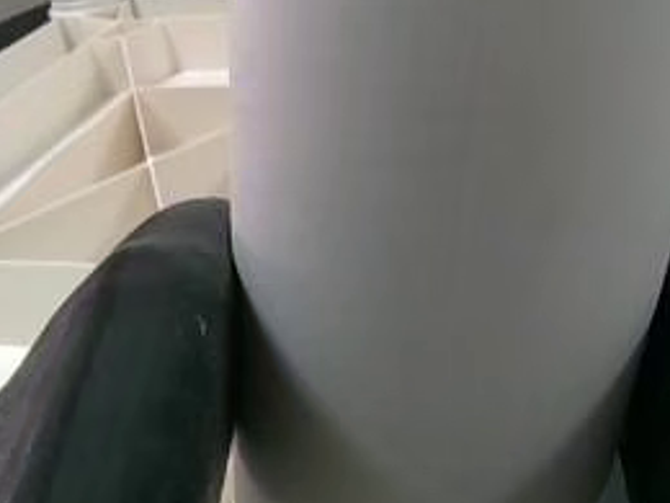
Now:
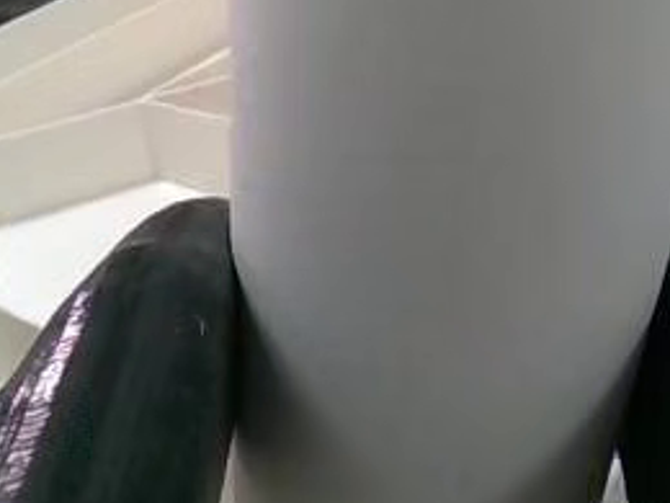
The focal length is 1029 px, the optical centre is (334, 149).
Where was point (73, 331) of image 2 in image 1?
on the gripper
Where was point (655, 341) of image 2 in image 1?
on the gripper
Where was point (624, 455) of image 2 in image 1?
on the gripper
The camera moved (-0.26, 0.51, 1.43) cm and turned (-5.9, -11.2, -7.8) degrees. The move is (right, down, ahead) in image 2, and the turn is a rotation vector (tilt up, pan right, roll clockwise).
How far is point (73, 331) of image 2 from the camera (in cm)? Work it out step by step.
In image 1: it moves with the camera, so can't triangulate
Estimated depth ≈ 6.9 cm
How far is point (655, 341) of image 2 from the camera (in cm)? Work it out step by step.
In image 1: it moves with the camera, so can't triangulate
Estimated depth ≈ 7.9 cm
